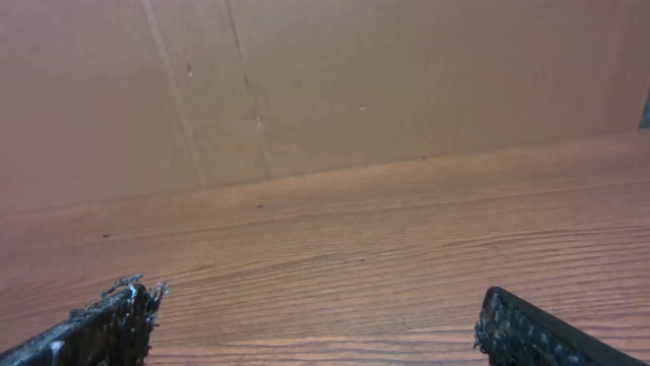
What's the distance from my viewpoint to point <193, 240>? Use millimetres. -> 494 millimetres
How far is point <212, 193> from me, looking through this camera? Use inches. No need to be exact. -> 25 inches
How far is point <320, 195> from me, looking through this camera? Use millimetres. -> 546 millimetres
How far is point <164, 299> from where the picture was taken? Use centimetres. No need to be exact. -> 39 centimetres
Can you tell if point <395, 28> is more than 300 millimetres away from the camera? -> yes
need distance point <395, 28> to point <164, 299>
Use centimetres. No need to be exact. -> 51 centimetres
